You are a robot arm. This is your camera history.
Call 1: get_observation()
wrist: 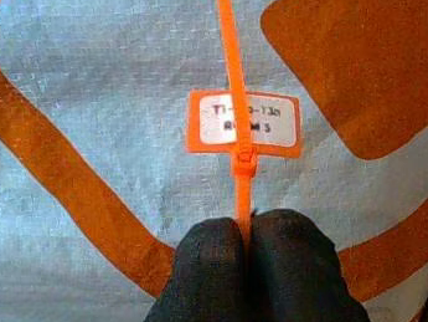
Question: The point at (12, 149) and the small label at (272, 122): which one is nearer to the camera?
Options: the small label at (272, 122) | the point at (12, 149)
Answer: the small label at (272, 122)

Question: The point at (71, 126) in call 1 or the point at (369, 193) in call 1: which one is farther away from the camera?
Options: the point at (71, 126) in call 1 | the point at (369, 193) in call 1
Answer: the point at (369, 193) in call 1

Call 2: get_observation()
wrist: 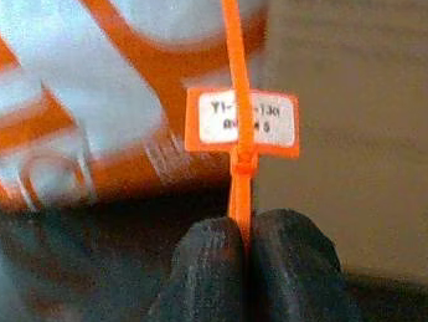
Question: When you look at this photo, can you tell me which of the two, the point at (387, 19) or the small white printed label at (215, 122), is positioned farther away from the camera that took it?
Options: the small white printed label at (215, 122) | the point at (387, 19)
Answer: the point at (387, 19)

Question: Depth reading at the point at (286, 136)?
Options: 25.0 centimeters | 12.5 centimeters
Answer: 12.5 centimeters

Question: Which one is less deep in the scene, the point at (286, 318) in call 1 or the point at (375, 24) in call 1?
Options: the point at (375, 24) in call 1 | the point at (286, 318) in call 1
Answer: the point at (286, 318) in call 1

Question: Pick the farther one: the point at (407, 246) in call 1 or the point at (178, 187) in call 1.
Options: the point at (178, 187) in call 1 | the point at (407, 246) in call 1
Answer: the point at (407, 246) in call 1

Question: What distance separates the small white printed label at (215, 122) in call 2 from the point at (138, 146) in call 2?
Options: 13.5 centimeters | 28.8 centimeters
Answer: 28.8 centimeters

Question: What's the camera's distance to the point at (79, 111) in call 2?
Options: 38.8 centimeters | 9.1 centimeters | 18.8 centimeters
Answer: 38.8 centimeters

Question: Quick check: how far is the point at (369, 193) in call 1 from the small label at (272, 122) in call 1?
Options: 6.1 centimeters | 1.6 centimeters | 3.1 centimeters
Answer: 6.1 centimeters

